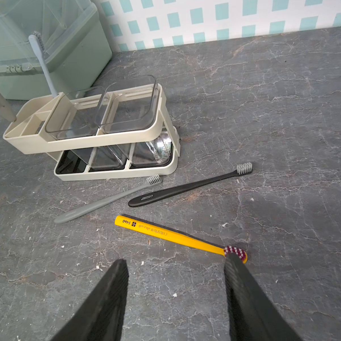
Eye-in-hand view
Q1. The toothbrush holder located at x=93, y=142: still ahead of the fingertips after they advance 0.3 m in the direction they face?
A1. No.

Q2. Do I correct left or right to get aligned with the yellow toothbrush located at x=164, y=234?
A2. Left.

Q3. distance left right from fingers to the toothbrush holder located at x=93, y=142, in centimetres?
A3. Left by 11 cm.

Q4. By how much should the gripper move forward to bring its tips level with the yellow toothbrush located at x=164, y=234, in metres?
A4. 0.12 m.

